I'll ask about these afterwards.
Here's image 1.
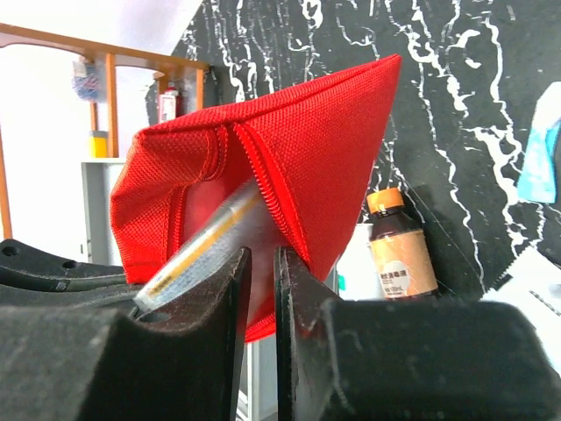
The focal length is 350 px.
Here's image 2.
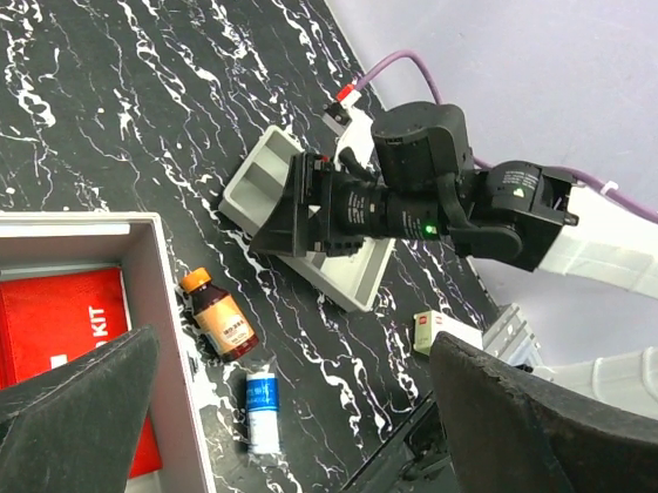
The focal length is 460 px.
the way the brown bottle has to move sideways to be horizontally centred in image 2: right.
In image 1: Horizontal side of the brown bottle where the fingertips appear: left
